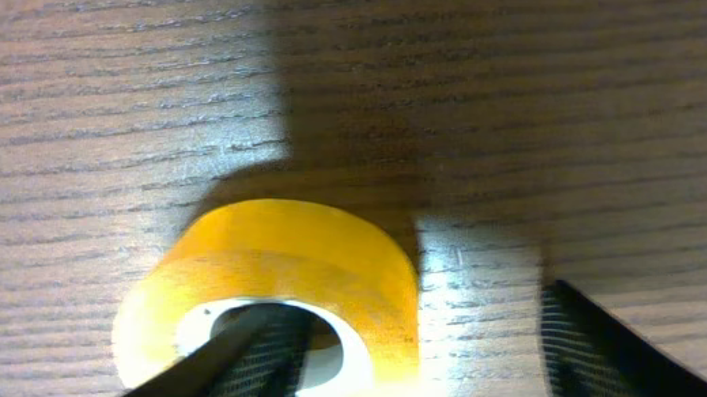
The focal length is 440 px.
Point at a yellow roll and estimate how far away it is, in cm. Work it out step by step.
Position in the image: (290, 252)
Endpoints: (132, 290), (416, 302)
Size in pixels = √((416 - 132)² + (302 - 290)²) = 284 px
Actual size ≈ 5.3 cm
Depth = focal length × actual size / size in pixels = 440 × 5.3 / 284 = 8.2 cm
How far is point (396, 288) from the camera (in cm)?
8.5
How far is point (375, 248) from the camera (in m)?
0.09
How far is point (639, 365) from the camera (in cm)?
6.2
